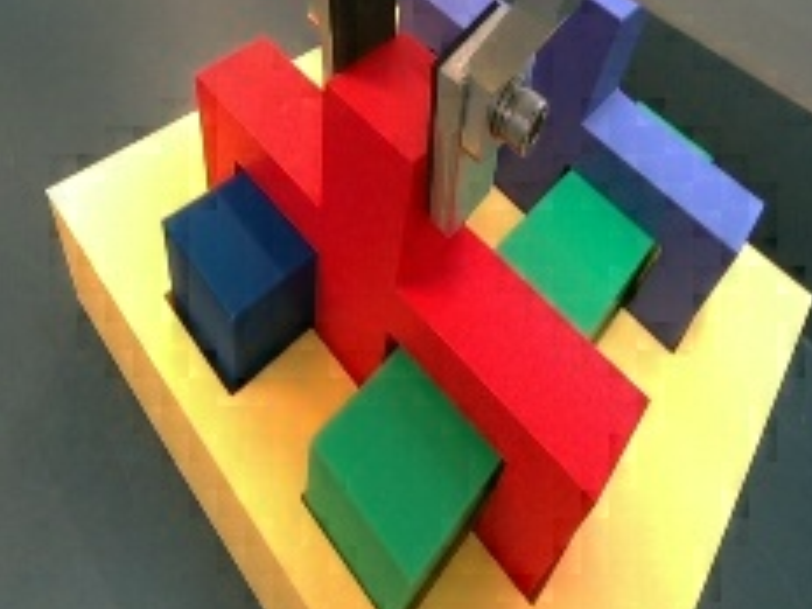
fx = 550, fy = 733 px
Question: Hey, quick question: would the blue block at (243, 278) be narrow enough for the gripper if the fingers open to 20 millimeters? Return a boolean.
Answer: False

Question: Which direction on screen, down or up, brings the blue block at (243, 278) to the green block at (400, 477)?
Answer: Down.

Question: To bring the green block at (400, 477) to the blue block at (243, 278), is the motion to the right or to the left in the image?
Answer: Left.

